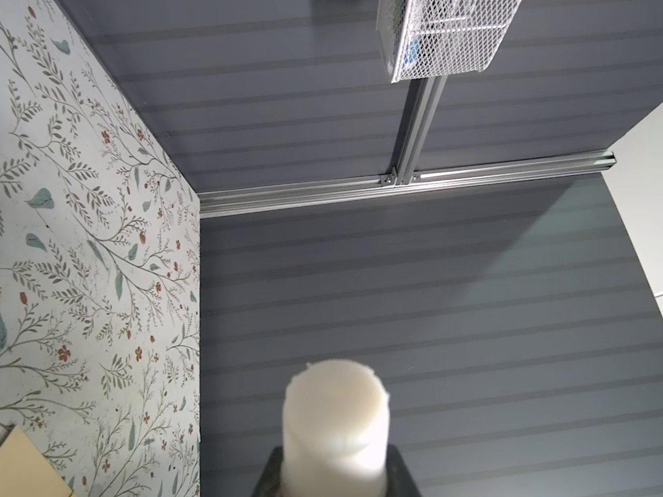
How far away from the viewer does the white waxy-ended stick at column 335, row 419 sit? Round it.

3 inches

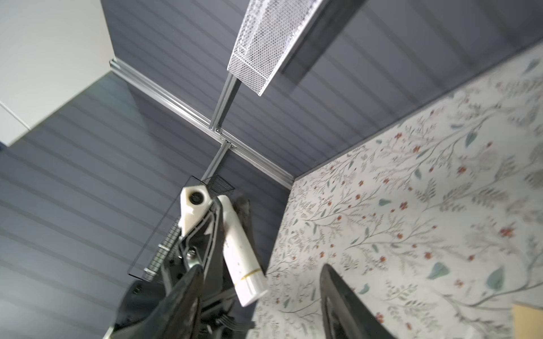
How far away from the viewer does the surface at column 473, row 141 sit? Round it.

13 inches

